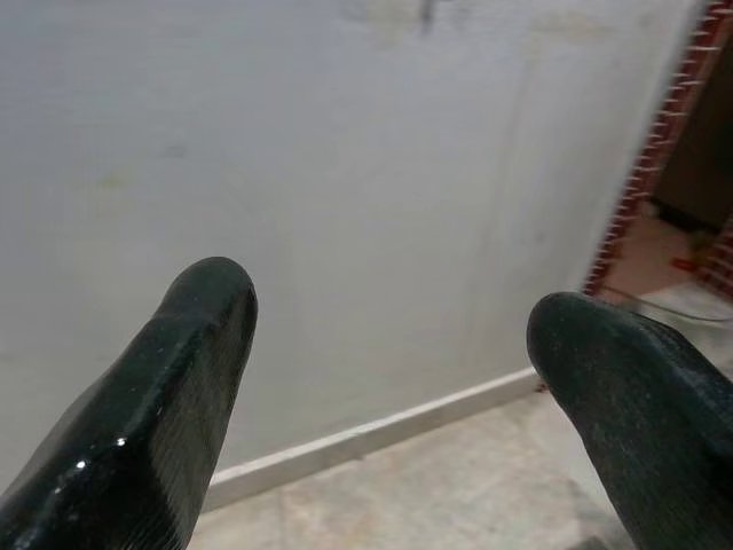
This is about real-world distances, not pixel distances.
Can you measure the spot at pixel (535, 141) to the spot at pixel (641, 516)? Use a full sentence.
The straight-line distance between the spot at pixel (535, 141) and the spot at pixel (641, 516) is 78.0 cm.
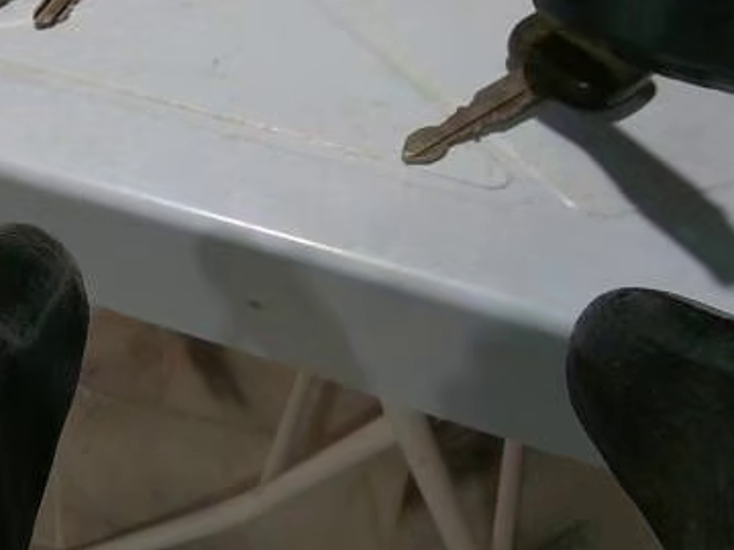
Can you measure the spot at pixel (445, 15) to the spot at pixel (425, 104)? Use a full sentence.
The straight-line distance between the spot at pixel (445, 15) and the spot at pixel (425, 104) is 4.0 cm.
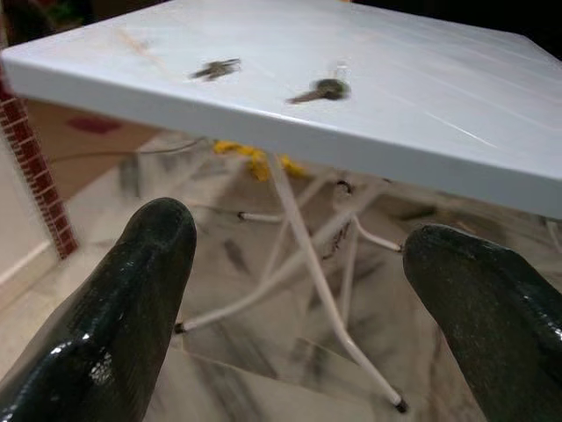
Can you measure the spot at pixel (294, 75) to the spot at pixel (390, 249)? Use a full sentence.
The straight-line distance between the spot at pixel (294, 75) and the spot at pixel (390, 249) is 89.5 cm.
